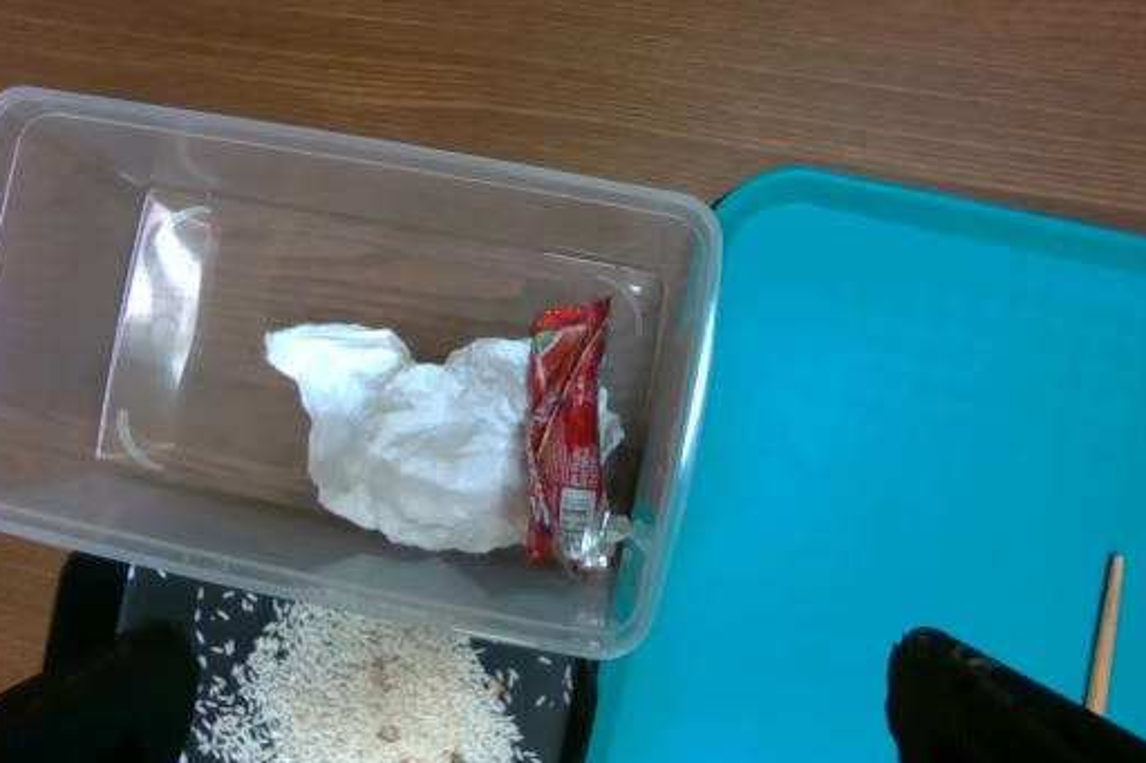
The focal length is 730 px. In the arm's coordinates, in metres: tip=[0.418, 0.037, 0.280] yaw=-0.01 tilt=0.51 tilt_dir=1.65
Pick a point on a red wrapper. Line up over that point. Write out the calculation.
Red wrapper: at (571, 330)
Where the gripper would land: (571, 495)
Gap right in the image ≈ -0.001 m
Gap up in the image ≈ 0.079 m
Image right, in the arm's axes = (cos(yaw), sin(yaw)) = (cos(-0.01), sin(-0.01)) = (1.000, -0.010)
Image up, in the arm's axes = (-sin(yaw), cos(yaw)) = (0.010, 1.000)
Move = gap right × image right + gap up × image up = -0.001 × (1.000, -0.010) + 0.079 × (0.010, 1.000) = (0.000, 0.079) m
Goal = tip + move = (0.418, 0.037) + (0.000, 0.079) = (0.418, 0.116) m
Distance to move = √(0.000² + 0.079²) = 0.079 m
Already lined up (within 0.02 m)? 0.079 ≥ 0.02, so no
